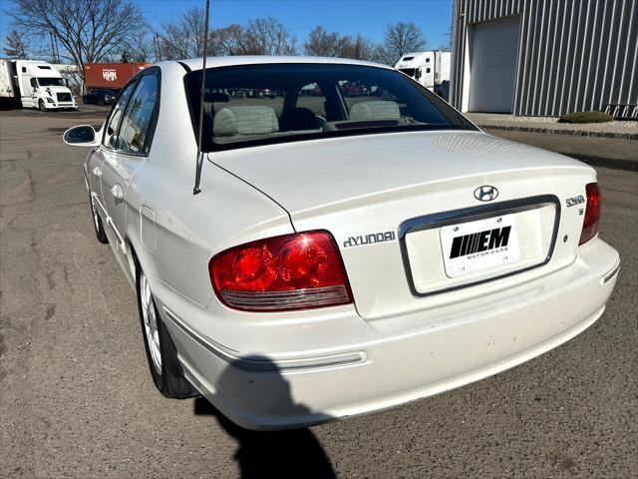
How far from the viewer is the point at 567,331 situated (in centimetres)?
214

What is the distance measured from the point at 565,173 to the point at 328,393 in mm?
1281

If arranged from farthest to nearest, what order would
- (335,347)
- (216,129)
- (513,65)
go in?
1. (513,65)
2. (216,129)
3. (335,347)

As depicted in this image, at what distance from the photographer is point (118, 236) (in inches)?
119

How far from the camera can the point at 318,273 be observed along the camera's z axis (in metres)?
1.65

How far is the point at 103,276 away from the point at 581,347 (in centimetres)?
341

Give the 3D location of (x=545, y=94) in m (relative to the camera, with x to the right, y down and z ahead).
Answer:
(8.50, -5.43, 19.56)

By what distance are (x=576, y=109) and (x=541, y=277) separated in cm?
1899

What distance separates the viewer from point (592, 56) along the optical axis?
1759 centimetres

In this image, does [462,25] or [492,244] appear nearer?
[492,244]

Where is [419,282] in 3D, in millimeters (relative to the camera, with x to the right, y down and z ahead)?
(338, 146, 1762)

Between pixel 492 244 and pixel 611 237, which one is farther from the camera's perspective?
pixel 611 237

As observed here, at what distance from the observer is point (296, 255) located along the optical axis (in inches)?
64.0

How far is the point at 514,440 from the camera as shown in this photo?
2.19m

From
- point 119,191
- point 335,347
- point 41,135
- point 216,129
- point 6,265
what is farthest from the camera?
point 41,135

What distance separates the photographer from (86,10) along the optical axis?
2277 inches

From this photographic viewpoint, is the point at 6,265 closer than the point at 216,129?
No

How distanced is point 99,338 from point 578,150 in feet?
34.3

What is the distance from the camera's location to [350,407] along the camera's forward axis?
1.70m

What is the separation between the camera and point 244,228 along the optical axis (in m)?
1.62

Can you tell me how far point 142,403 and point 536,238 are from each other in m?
1.91

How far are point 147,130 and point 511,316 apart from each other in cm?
195

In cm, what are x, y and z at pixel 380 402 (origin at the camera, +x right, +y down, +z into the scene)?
(20, 54, 173)
